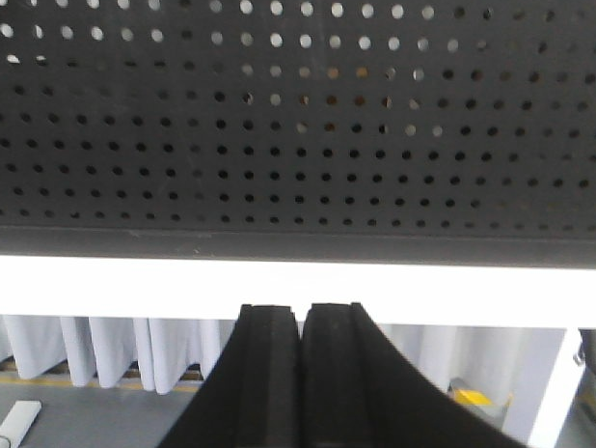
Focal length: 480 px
Input: Point [92, 403] or point [82, 178]: which one is nearer the camera?
Output: point [82, 178]
Input: distance from point [273, 43] to point [202, 307]? (in inches) No need to be exact. Say it as you would aloud.
Output: seven inches
Input: Kindly provide the distance between point [82, 178] and point [392, 128]. (in inches) No need to be exact. Say it as you would aloud.
Output: eight inches
Input: Would you say point [392, 128] sits under 4.6 inches away from the camera? Answer yes or no.
Output: no
Input: What's the camera's distance to point [202, 307]? (in inches) No need to be exact. Say it as you would aloud.
Output: twelve inches
Input: Distance of point [352, 415] from the lens? (in inches) No need to be exact. Say it as you would aloud.
Output: three inches
